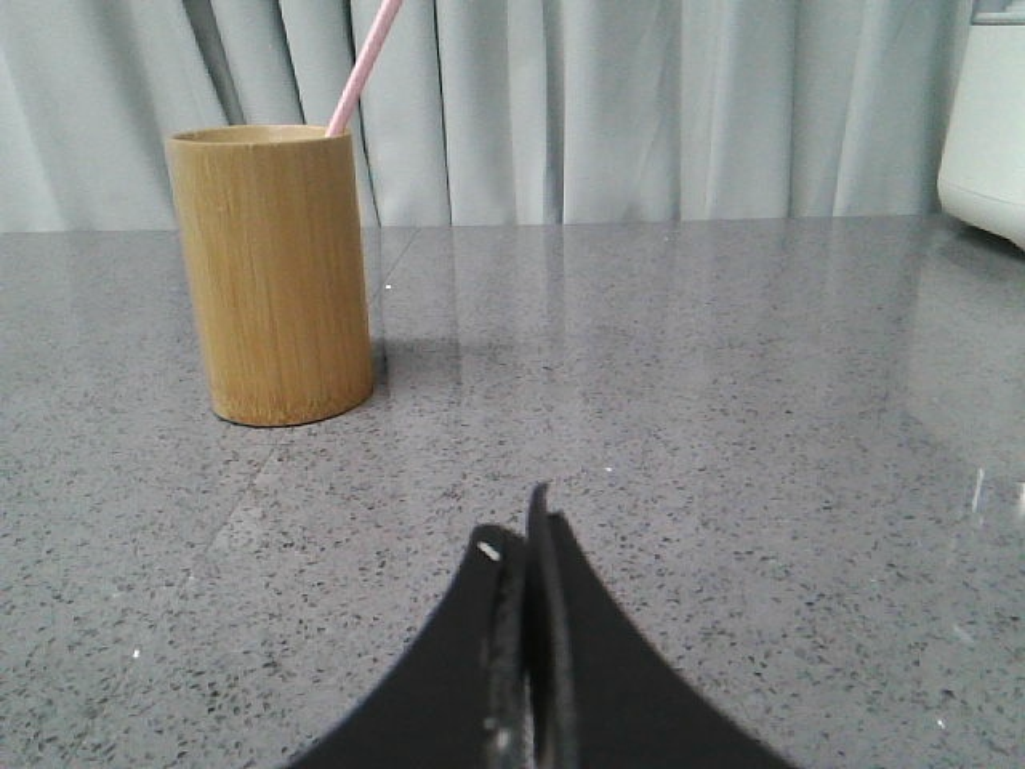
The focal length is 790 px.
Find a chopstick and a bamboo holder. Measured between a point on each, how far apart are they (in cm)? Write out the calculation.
Chopstick: pixel (364, 66), depth ≈ 36.7 cm
Bamboo holder: pixel (274, 273), depth ≈ 34.5 cm
Difference in the image plane ≈ 10.4 cm
Depth difference = 36.7 - 34.5 = 2.2 cm
Straight-line distance = √(difference in the image plane² + depth difference²) = √(10.4² + 2.2²) = 10.6 cm
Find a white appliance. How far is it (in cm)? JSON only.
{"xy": [985, 120], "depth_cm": 59.7}
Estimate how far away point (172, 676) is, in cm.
22.9
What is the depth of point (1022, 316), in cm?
48.3
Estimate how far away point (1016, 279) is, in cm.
54.9
